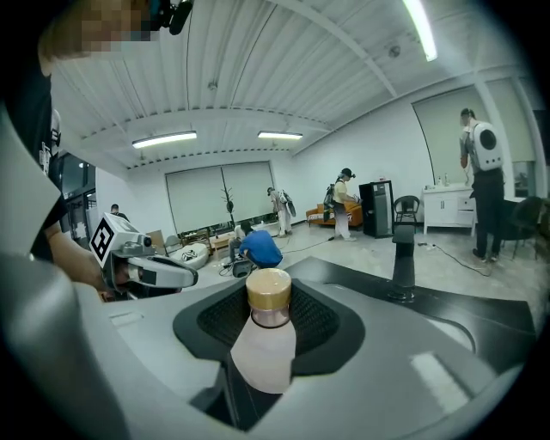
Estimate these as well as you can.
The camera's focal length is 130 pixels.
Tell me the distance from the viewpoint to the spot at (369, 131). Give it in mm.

About 2318 mm from the camera.

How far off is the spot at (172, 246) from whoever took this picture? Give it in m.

It's 2.96 m away.

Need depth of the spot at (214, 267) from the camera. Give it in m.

It's 2.41 m away.

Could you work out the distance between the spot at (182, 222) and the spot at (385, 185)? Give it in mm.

Roughly 5015 mm in a straight line.

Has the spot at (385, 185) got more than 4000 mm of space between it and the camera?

no

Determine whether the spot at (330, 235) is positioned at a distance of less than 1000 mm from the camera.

no

